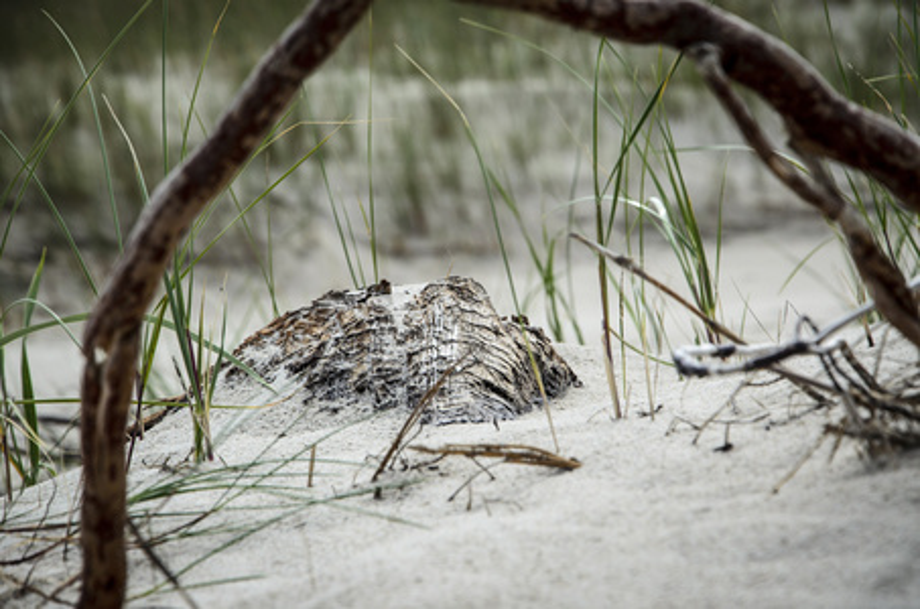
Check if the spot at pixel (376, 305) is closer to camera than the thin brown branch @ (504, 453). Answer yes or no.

no

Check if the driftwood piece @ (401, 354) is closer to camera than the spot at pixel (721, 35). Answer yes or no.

no

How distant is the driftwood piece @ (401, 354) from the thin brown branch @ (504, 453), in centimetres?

38.8 cm

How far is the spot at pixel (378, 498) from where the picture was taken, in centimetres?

128.7 cm

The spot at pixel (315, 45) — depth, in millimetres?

998 mm

